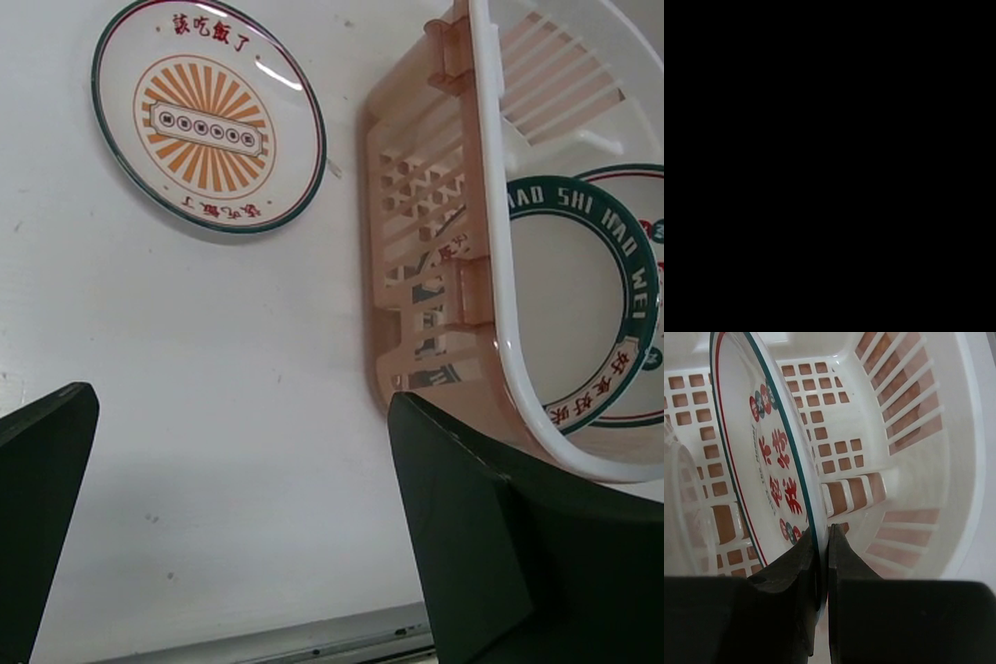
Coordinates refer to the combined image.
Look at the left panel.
How much does the wrist need to advance for the fingertips to be even with the green-lettered plate at (x=574, y=305)? [cm]
Answer:
about 17.5 centimetres
Exercise: find the lateral displacement from the fingertips to the green-lettered plate at (x=574, y=305). [cm]
Answer:
22.2 centimetres right
How far must the jaws travel forward to reach the level of the rack at (x=498, y=208)? [cm]
Answer:
about 19.6 centimetres
which way to nudge the arm for the rack at (x=498, y=208), left or right
Answer:
right
